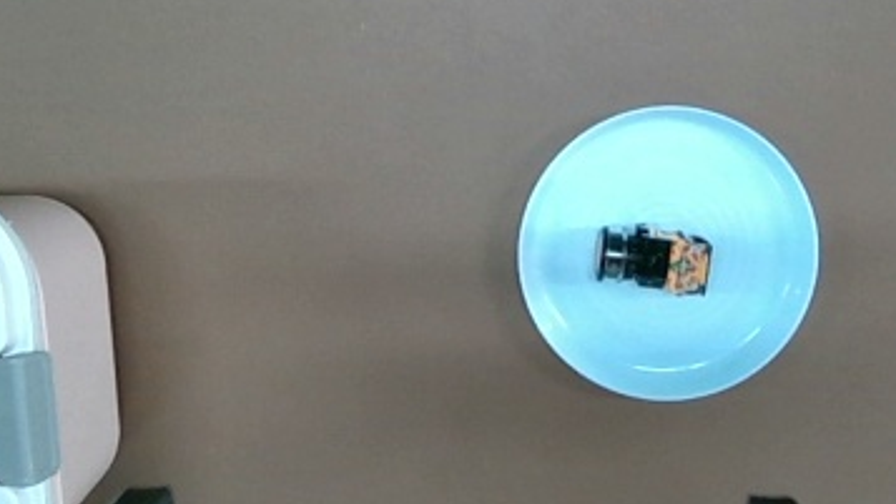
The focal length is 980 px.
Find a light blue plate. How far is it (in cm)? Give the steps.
Position in the image: (668, 169)
Edge pixels: (564, 357), (773, 148)
Span in pixels = sqrt((773 - 564)^2 + (357 - 148)^2) = 296 px
Actual span: about 18.4 cm
Depth = focal length * actual span / span in pixels = 980 * 18.4 / 296 = 60.9 cm
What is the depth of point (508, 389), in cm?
62.8
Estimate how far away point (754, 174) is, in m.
0.608
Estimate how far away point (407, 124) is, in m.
0.612
